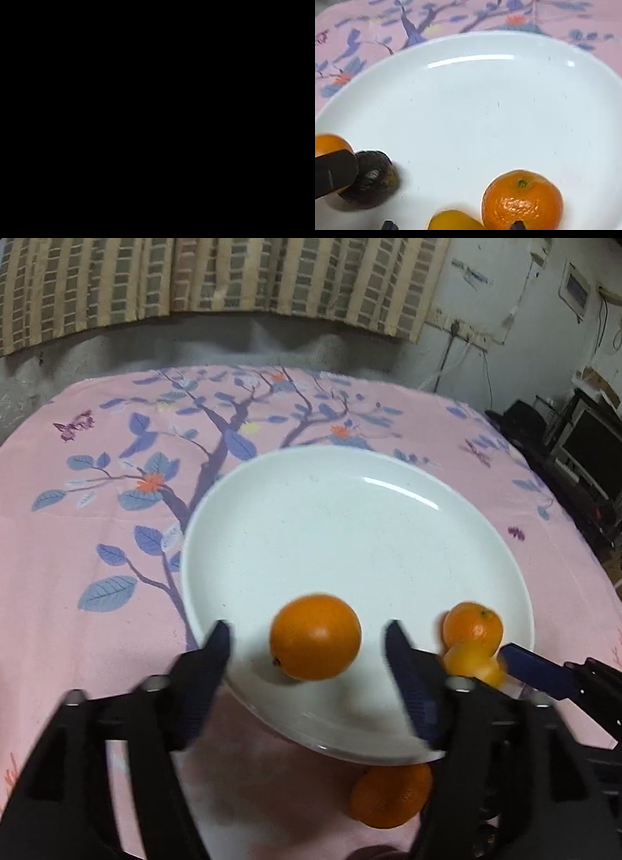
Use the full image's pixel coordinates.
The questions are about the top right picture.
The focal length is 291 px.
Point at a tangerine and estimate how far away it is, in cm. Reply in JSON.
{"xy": [521, 205], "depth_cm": 13.7}
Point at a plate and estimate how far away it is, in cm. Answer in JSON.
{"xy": [500, 116], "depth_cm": 22.8}
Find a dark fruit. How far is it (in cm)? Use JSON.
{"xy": [370, 180], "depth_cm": 18.0}
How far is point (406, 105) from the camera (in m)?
0.262
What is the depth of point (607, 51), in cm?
26.7
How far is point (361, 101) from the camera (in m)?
0.261
